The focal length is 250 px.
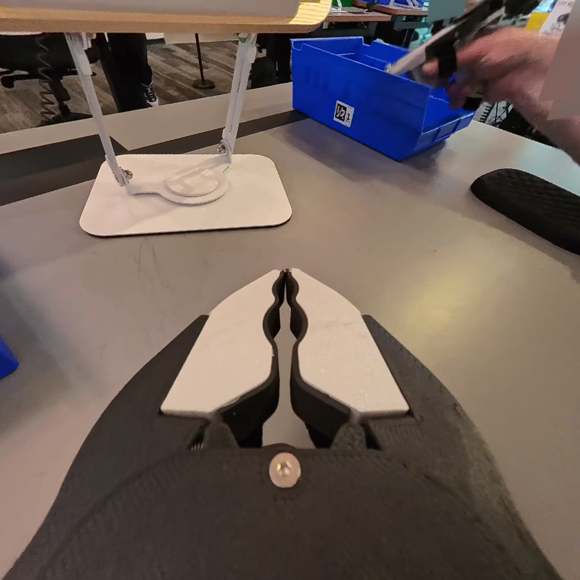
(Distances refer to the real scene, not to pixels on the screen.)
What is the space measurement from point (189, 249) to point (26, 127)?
8.550ft

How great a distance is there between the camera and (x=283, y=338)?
0.679 feet

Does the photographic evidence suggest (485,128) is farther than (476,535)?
Yes

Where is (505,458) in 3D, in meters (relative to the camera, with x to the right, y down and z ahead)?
(0.143, 0.113, 0.170)

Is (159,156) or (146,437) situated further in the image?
(159,156)

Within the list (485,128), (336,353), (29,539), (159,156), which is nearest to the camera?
(336,353)

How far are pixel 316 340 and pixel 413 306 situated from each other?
194 mm

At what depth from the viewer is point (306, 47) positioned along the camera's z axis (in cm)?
43.6

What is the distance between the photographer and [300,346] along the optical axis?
80 millimetres

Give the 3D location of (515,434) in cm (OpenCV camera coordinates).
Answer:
(15.8, 10.3, 18.0)

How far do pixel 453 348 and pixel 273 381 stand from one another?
209 mm

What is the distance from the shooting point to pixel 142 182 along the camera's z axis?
30.4 cm

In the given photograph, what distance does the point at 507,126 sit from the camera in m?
1.438

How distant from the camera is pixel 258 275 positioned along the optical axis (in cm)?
24.6

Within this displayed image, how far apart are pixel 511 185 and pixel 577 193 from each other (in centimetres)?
16.0

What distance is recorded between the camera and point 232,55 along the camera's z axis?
364.7cm

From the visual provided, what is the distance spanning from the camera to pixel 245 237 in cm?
27.7

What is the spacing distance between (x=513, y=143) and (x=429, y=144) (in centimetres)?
24.6

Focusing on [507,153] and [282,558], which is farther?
[507,153]

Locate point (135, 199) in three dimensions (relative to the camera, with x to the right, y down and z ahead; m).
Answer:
(-0.179, -0.104, 0.291)

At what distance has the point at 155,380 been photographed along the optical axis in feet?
0.227

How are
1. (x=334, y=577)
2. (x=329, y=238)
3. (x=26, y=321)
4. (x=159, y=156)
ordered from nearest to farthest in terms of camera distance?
(x=334, y=577)
(x=26, y=321)
(x=329, y=238)
(x=159, y=156)
